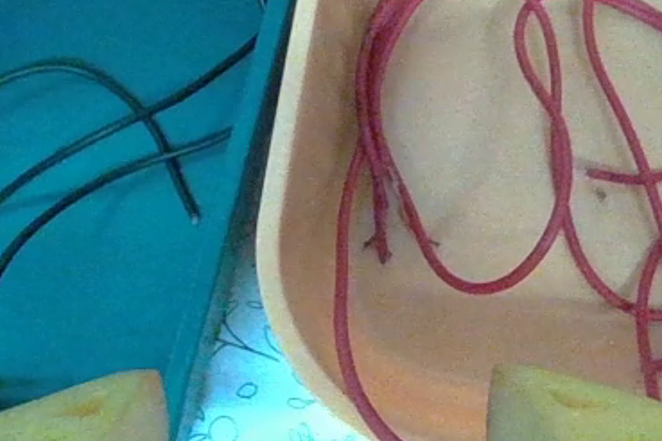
[request] Estimate how much forward motion is left before the fingertips draw even with the orange tray at (305, 228).
[reply] 3.5 inches
